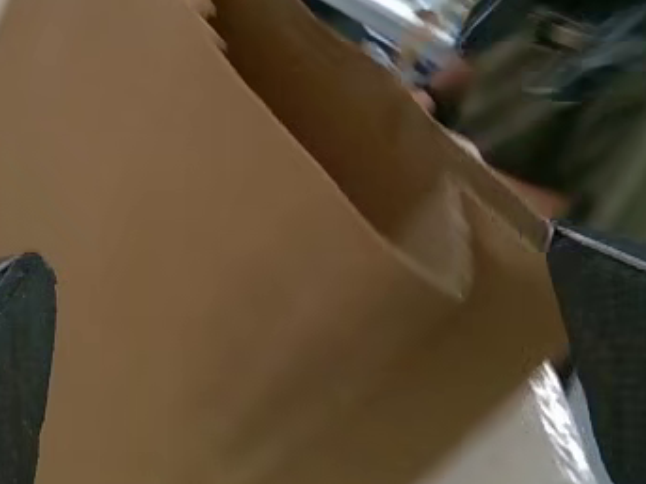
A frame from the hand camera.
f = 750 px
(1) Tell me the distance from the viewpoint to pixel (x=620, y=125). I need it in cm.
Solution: approx. 79.6cm
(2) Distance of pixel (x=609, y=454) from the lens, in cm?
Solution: approx. 8.9cm
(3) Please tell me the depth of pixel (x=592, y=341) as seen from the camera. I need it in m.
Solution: approx. 0.093m
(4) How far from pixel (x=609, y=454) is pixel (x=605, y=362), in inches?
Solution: approx. 0.4in
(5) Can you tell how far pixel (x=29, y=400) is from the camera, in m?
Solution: approx. 0.085m
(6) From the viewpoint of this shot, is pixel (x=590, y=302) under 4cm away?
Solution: no
